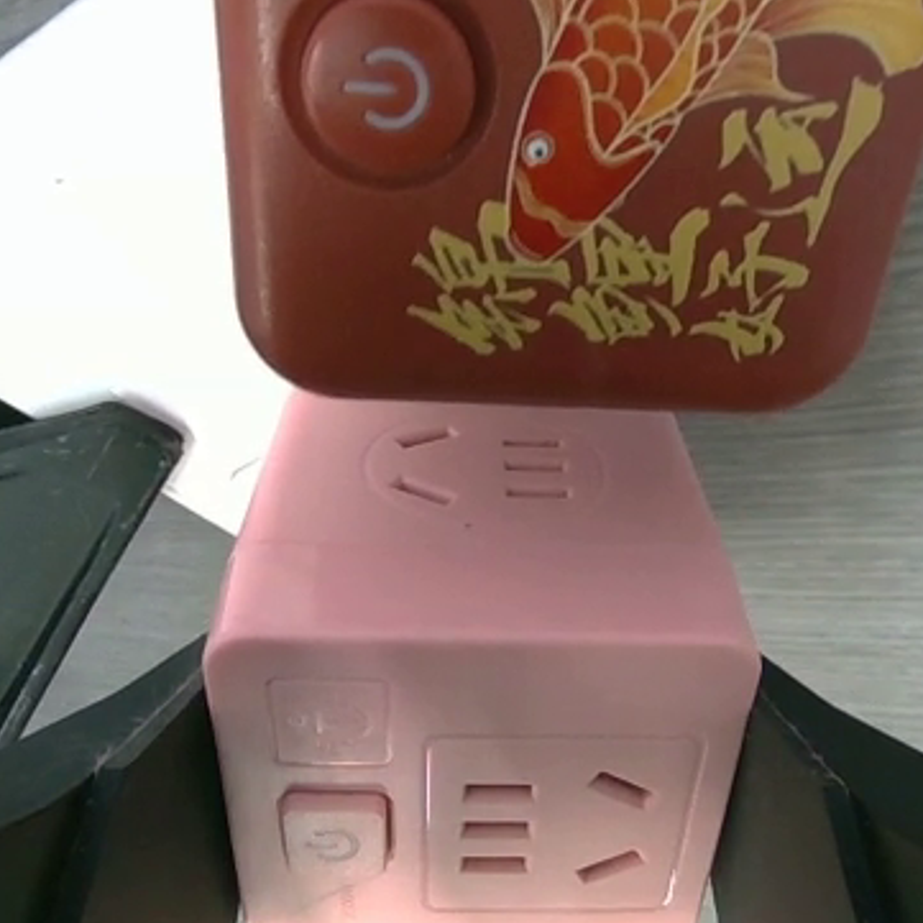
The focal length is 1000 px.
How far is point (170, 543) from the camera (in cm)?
27.5
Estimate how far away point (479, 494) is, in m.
0.12
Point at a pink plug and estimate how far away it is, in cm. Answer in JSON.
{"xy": [481, 655], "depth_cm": 10.1}
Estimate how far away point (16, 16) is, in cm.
21.8
